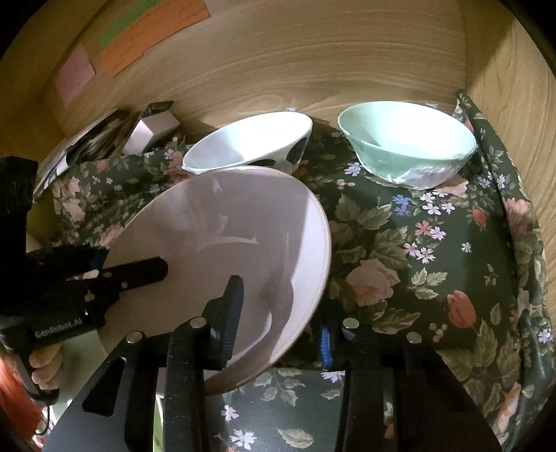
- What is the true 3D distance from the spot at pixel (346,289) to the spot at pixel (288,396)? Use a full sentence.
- The real-world distance between the spot at pixel (346,289) and the spot at pixel (288,396) is approximately 7.7 cm.
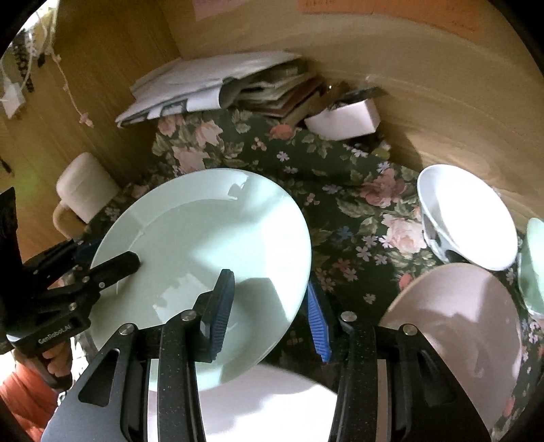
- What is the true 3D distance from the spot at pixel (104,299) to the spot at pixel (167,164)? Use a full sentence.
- The real-world distance between the spot at pixel (104,299) and the spot at pixel (167,164) is approximately 21.2 cm.
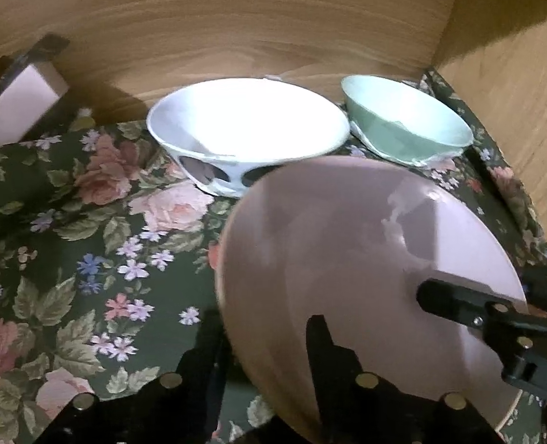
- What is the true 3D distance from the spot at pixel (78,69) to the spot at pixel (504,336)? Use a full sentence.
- The real-world distance between the spot at pixel (78,69) and the spot at pixel (504,336) is approximately 32.5 cm.
